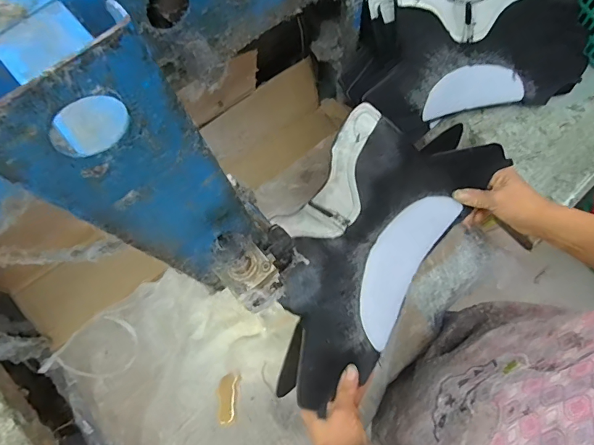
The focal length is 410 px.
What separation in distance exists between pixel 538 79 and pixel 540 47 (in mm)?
51

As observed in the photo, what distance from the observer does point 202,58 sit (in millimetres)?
388

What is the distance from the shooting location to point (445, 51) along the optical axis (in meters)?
0.60

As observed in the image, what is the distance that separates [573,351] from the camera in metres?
0.27

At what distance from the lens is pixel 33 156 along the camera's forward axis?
13.5 centimetres

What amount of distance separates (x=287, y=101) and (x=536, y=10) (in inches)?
16.72

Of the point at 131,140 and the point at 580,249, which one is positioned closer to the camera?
the point at 131,140

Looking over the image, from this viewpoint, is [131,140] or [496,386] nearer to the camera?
[131,140]

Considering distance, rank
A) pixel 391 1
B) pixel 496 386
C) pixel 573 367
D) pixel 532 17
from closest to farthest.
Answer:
pixel 573 367 → pixel 496 386 → pixel 391 1 → pixel 532 17

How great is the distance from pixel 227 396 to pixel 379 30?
58.6 cm

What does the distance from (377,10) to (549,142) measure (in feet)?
1.14

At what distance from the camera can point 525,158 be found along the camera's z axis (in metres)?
0.64

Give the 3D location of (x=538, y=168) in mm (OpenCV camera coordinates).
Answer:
(387, -86, 632)

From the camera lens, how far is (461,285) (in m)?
0.66

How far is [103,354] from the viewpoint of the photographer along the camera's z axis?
0.64m

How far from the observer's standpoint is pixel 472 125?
662 mm

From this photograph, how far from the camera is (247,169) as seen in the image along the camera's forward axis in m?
0.76

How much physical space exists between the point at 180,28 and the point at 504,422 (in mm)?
410

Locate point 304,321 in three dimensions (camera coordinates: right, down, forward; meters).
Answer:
(0.009, 0.104, 0.436)

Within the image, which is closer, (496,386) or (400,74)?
(496,386)

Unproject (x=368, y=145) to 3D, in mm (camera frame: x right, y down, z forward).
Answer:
(82, -87, 464)

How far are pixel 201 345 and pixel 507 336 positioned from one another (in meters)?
0.45

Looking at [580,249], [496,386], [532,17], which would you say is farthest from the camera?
[532,17]
